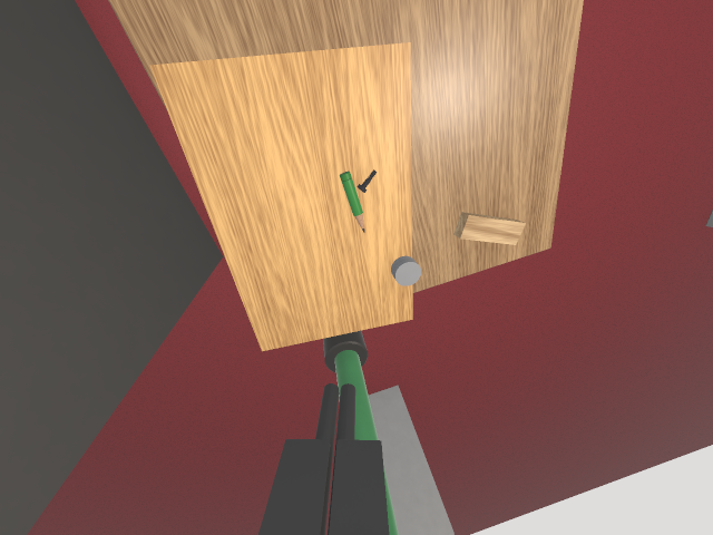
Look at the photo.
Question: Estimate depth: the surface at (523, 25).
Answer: About 33.3cm from the camera.

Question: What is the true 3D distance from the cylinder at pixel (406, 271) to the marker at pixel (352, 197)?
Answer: Best guess: 15.8cm.

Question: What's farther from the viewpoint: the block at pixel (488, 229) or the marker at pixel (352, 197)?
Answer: The more distant is the block.

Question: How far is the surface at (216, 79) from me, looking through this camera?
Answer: 30.2cm from the camera.

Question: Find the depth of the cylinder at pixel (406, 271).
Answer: Approximately 44.2cm.

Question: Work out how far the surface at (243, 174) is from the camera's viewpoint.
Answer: The surface at (243, 174) sits about 35.2cm away.

